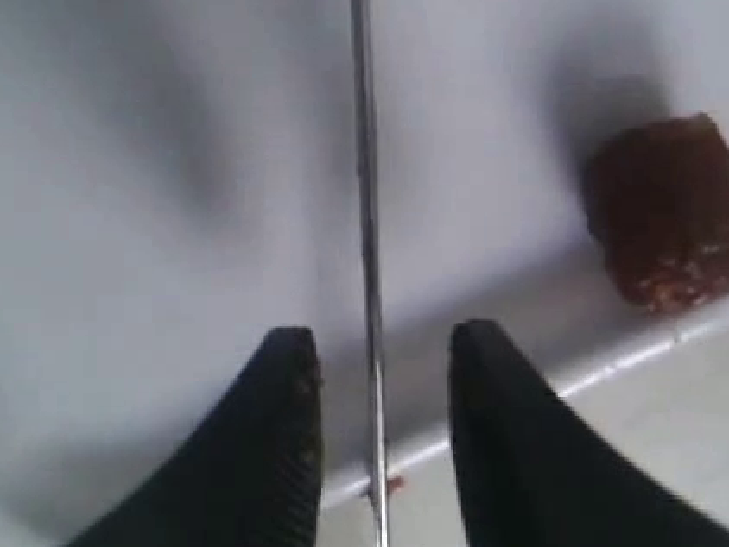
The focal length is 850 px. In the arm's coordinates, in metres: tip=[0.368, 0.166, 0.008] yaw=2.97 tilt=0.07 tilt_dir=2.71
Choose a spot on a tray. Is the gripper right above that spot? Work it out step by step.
Tray: pixel (87, 183)
Where the gripper would land: (369, 310)
Error right in the image ≈ -0.044 m
Error up in the image ≈ 0.023 m
Image right, in the arm's axes = (cos(yaw), sin(yaw)) = (cos(2.97), sin(2.97)) = (-0.985, 0.171)
Image up, in the arm's axes = (-sin(yaw), cos(yaw)) = (-0.171, -0.985)
Move = error right × image right + error up × image up = -0.044 × (-0.985, 0.171) + 0.023 × (-0.171, -0.985) = (0.039, -0.030) m
New position = tip + move = (0.368, 0.166) + (0.039, -0.030) = (0.407, 0.136) m
Length of the move = √(0.039² + (-0.030)²) = 0.049 m
Lined up (within 0.02 m)? 0.049 ≥ 0.02, so no
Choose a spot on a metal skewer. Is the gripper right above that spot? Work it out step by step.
Metal skewer: pixel (375, 421)
Where the gripper would land: (369, 310)
Error right in the image ≈ 0.001 m
Error up in the image ≈ -0.017 m
Image right, in the arm's axes = (cos(yaw), sin(yaw)) = (cos(2.97), sin(2.97)) = (-0.985, 0.171)
Image up, in the arm's axes = (-sin(yaw), cos(yaw)) = (-0.171, -0.985)
Move = error right × image right + error up × image up = 0.001 × (-0.985, 0.171) + (-0.017) × (-0.171, -0.985) = (0.002, 0.017) m
New position = tip + move = (0.368, 0.166) + (0.002, 0.017) = (0.370, 0.183) m
Length of the move = √(0.002² + 0.017²) = 0.017 m
Lined up (within 0.02 m)? 0.017 < 0.02, so yes
